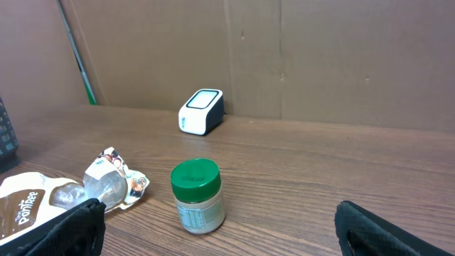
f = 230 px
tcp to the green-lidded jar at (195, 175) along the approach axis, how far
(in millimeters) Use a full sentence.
The forward offset of the green-lidded jar at (195, 175) from the gripper's fingertips along the tool axis is 179 mm.
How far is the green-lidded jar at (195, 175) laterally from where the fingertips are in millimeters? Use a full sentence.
Measured sideways from the fingers, the position of the green-lidded jar at (195, 175) is 41 mm to the left.
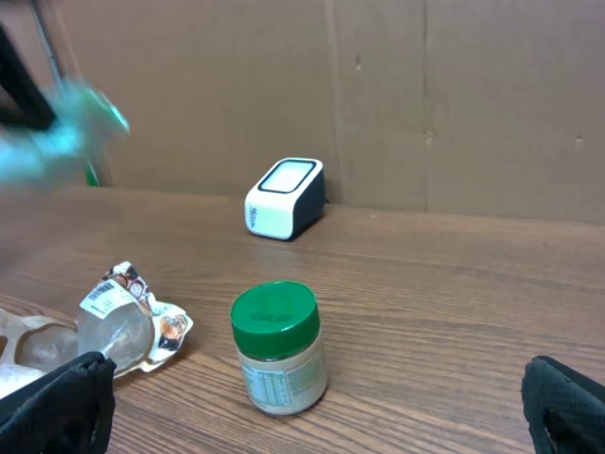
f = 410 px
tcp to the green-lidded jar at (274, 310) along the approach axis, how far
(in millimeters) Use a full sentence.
The forward offset of the green-lidded jar at (274, 310) from the gripper's fingertips along the tool axis is 179 mm.
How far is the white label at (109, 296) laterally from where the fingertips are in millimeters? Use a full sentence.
Measured sideways from the fingers, the position of the white label at (109, 296) is 222 mm to the left.
